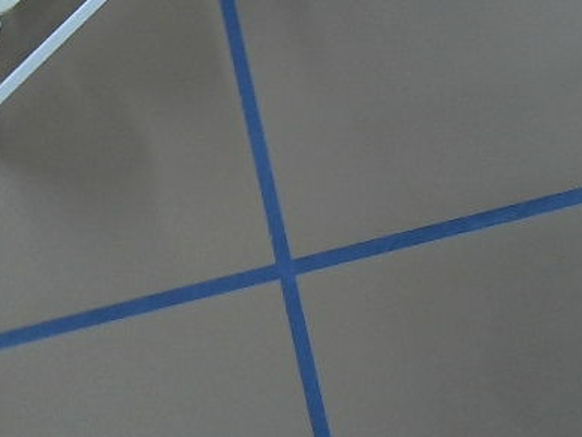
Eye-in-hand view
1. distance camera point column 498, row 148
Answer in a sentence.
It's 430mm away.
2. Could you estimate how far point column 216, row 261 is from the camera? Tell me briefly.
Roughly 440mm from the viewpoint.
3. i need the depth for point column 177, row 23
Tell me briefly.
Estimated at 456mm.
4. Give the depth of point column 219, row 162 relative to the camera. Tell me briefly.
Roughly 445mm.
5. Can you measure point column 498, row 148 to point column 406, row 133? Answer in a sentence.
They're about 59mm apart.
